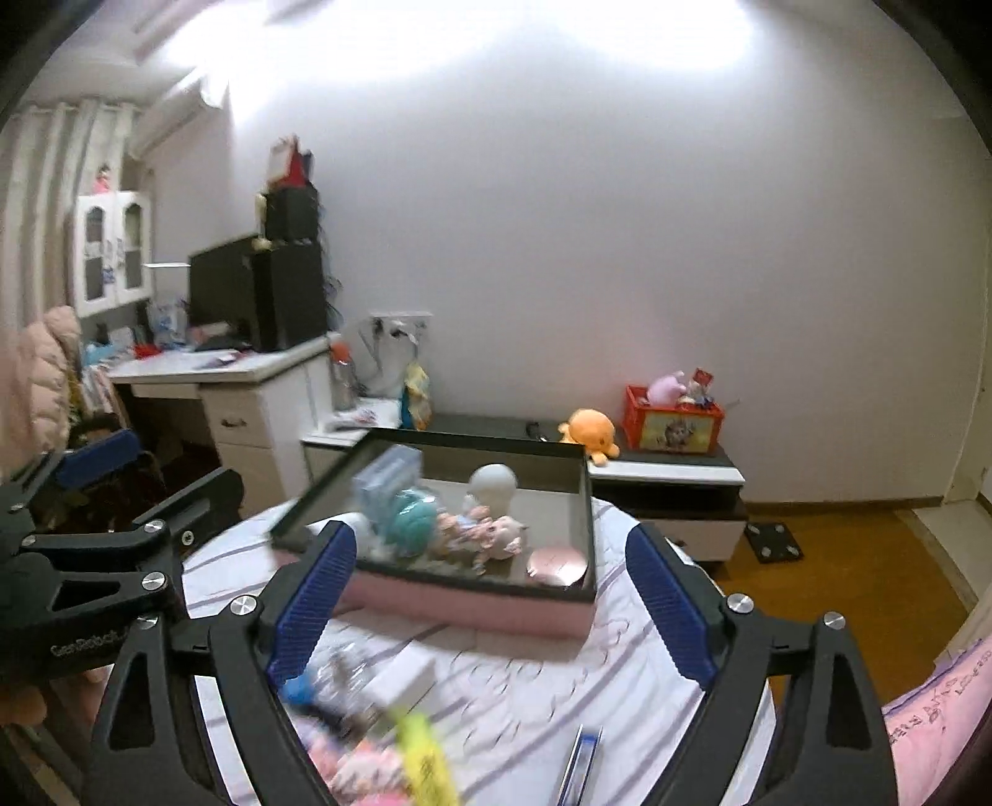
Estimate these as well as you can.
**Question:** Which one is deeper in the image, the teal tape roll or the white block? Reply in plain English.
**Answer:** Checking the white block against the teal tape roll, the farther from the camera turns out to be the teal tape roll.

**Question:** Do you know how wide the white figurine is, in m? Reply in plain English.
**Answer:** Measured across, the white figurine comes to 0.046 m.

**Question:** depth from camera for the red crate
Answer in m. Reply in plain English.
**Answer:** From the lens, the red crate is about 1.141 m away.

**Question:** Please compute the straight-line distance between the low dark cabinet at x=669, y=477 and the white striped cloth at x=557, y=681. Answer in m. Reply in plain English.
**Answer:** A straight line from the low dark cabinet to the white striped cloth would be 0.954 m long.

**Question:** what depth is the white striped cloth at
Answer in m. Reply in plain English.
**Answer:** Along the camera's viewing axis, the white striped cloth is 0.225 m out.

